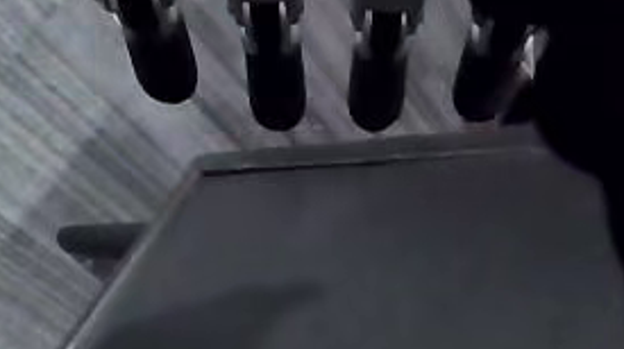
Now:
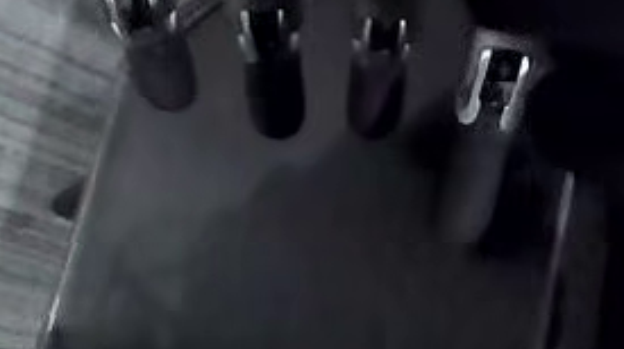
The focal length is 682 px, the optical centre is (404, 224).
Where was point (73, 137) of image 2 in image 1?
[99, 180]
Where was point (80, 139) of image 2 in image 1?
[105, 185]
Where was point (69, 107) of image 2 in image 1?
[106, 154]
